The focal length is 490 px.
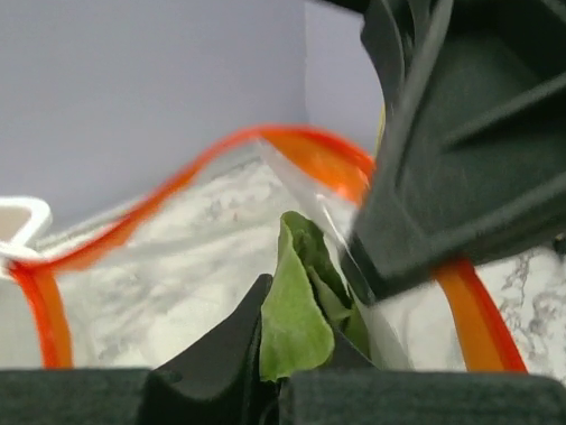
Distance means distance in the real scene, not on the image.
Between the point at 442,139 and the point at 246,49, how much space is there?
0.806m

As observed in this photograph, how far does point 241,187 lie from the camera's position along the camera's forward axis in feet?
2.620

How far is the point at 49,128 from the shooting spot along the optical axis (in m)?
0.647

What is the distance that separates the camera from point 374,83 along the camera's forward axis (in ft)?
2.994

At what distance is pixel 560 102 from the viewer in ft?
0.373

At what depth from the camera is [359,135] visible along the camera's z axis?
982 millimetres

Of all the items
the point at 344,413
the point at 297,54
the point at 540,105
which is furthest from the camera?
the point at 297,54

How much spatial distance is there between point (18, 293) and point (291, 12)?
2.393ft

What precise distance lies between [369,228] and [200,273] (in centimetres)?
51.6

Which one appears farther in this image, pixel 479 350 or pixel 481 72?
pixel 481 72

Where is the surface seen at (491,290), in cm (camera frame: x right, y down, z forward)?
(24.0, 9.0, 54.3)

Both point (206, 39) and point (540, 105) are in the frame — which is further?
point (206, 39)

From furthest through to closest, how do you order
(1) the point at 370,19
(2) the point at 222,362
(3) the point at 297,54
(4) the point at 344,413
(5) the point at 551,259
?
(3) the point at 297,54 > (5) the point at 551,259 > (1) the point at 370,19 > (2) the point at 222,362 > (4) the point at 344,413

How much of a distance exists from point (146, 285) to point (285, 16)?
0.588 metres

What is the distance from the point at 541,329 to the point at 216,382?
1.671 feet

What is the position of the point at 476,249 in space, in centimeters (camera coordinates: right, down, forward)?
(4.0, 0.8, 9.7)

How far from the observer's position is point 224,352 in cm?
8.6

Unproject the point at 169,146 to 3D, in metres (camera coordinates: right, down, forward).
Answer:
(-0.183, -0.107, 0.802)

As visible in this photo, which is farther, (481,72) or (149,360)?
(149,360)

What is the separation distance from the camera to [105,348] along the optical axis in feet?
1.586

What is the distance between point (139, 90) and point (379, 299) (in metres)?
0.704

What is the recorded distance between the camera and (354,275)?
0.099m

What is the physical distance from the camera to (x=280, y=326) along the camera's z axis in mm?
100
